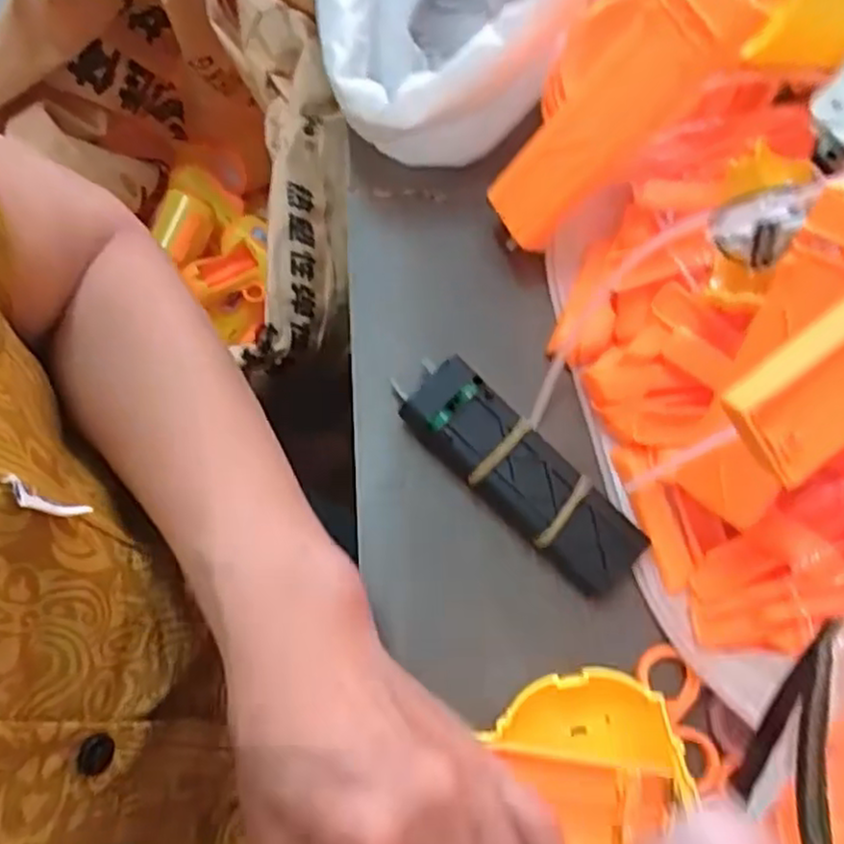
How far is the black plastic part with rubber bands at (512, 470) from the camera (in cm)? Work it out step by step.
Endpoints: (419, 381), (628, 578)
True size: about 11.5 cm
Size in the image = sqrt((628 - 419)^2 + (578 - 381)^2) = 287 px
Focal length: about 730 px
Depth = focal length * true size / size in the image = 730 * 11.5 / 287 = 29.3 cm
